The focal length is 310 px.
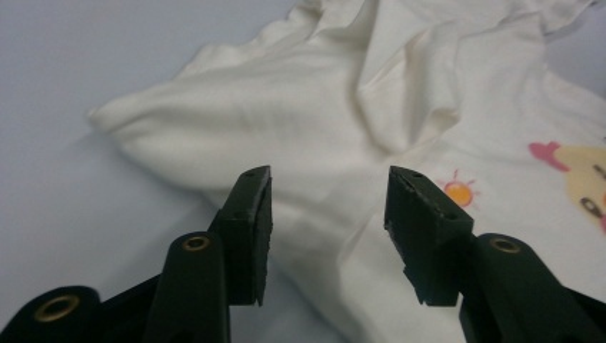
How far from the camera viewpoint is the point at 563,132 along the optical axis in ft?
0.647

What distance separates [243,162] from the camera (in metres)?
0.148

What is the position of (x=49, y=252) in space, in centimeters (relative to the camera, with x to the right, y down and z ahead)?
(-10.3, 3.3, 12.5)

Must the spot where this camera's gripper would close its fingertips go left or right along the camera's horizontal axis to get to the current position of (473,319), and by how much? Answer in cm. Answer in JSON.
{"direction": "right", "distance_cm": 2.6}

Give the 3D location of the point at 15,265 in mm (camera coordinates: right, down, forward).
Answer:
(-113, 37, 121)

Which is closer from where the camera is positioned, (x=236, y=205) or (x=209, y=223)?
(x=236, y=205)

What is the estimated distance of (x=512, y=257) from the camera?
0.063m

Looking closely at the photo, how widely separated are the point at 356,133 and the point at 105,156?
0.418ft

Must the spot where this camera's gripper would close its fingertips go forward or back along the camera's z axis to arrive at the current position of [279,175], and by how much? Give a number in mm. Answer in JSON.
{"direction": "forward", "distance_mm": 34}

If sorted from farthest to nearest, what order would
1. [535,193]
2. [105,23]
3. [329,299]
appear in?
[105,23] → [535,193] → [329,299]

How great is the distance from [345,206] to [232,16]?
161 millimetres

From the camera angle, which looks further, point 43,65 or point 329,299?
point 43,65

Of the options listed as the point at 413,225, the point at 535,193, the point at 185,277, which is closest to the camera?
the point at 185,277

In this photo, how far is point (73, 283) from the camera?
121 mm

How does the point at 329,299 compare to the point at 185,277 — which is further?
the point at 329,299

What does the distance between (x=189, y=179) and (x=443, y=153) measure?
0.444ft

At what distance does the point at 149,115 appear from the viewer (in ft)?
0.460

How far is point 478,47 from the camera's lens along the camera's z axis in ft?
0.692

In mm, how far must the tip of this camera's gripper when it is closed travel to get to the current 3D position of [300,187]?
34

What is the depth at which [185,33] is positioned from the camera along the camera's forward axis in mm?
202

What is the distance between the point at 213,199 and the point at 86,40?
138mm

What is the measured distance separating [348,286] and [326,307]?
1.3 cm

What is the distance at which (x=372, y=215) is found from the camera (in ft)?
0.478

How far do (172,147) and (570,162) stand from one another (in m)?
0.225

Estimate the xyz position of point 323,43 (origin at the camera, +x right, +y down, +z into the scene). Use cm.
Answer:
(1.3, -8.3, 19.9)

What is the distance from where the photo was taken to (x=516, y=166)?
0.580ft

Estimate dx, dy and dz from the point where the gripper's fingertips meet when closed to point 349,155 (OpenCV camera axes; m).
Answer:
(0.014, -0.016, 0.046)
